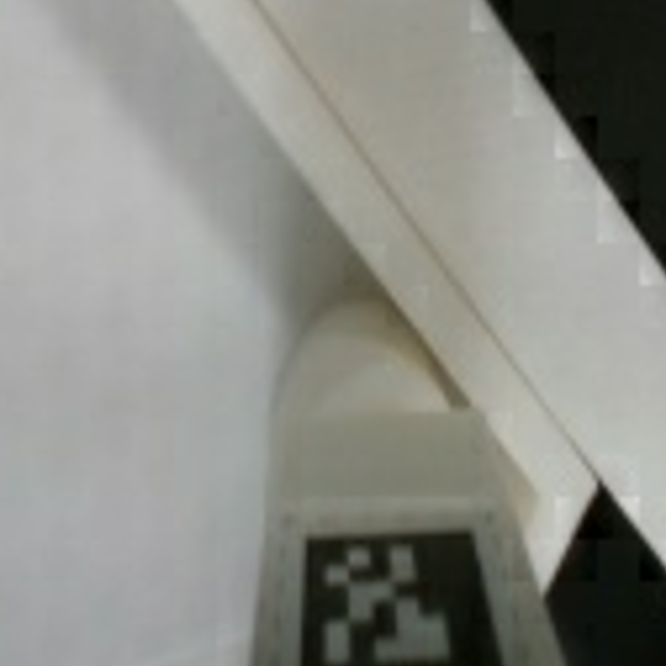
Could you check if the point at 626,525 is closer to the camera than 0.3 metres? Yes
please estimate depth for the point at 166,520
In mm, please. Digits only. 155
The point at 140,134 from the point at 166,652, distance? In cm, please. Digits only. 5.5
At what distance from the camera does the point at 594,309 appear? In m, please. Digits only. 0.130
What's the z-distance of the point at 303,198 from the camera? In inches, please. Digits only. 5.9
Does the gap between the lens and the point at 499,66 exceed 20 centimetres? No
